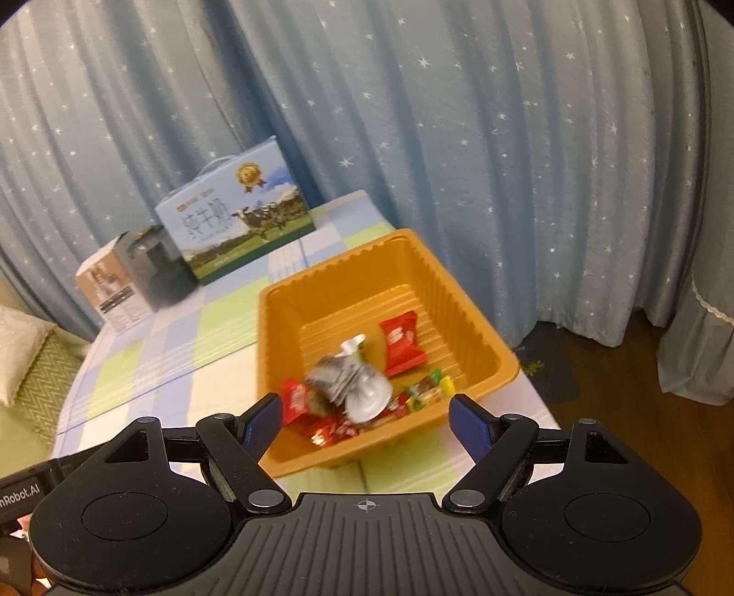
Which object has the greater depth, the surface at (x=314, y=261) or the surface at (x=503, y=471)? The more distant is the surface at (x=314, y=261).
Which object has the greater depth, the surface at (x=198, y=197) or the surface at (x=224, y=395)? The more distant is the surface at (x=198, y=197).
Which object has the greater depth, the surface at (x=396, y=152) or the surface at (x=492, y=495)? The more distant is the surface at (x=396, y=152).
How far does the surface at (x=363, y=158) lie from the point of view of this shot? 77.0 cm from the camera.
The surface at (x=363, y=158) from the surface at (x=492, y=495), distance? Straight line: 82.6 cm.
